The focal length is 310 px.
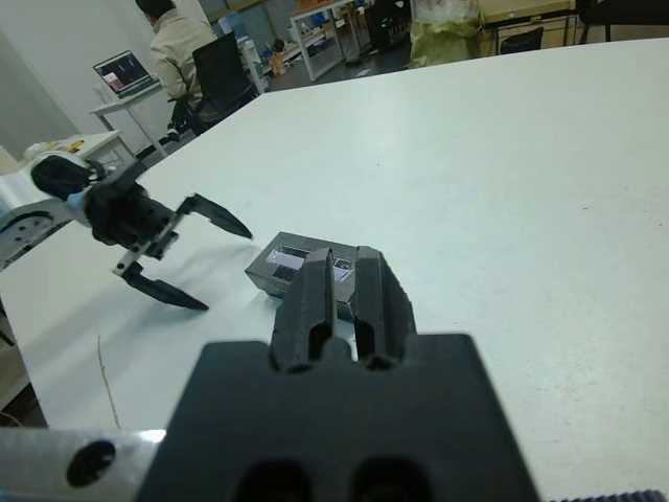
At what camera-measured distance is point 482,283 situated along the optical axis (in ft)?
0.763

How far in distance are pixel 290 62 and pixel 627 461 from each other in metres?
5.075

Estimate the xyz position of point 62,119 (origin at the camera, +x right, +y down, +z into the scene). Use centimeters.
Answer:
(-271.5, -142.5, 289.4)

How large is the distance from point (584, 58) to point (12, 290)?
975mm

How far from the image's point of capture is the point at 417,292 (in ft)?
0.808

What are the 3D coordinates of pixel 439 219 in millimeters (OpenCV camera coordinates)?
(91, -47, 298)

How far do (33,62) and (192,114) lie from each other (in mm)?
2014

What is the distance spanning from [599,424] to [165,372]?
1.010ft

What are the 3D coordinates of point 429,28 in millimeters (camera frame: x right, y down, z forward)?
(572, -1639, 2105)

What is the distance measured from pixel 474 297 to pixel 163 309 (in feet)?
1.025

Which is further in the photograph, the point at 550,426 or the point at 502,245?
the point at 502,245

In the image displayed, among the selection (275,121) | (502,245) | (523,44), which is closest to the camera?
(502,245)

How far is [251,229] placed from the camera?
39.6cm

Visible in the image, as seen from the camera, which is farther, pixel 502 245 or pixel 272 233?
pixel 272 233

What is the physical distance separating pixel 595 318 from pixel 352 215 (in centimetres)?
23.2

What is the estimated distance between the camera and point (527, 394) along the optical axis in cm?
17.3

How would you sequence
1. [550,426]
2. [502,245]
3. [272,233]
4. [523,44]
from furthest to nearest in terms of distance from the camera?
[523,44], [272,233], [502,245], [550,426]

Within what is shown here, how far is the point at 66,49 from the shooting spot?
2776 millimetres

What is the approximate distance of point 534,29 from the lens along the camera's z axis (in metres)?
2.031

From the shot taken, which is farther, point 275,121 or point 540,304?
point 275,121

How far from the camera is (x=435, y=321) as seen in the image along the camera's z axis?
8.78 inches

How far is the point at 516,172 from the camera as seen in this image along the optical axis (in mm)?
311

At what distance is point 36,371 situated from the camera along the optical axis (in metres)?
0.329
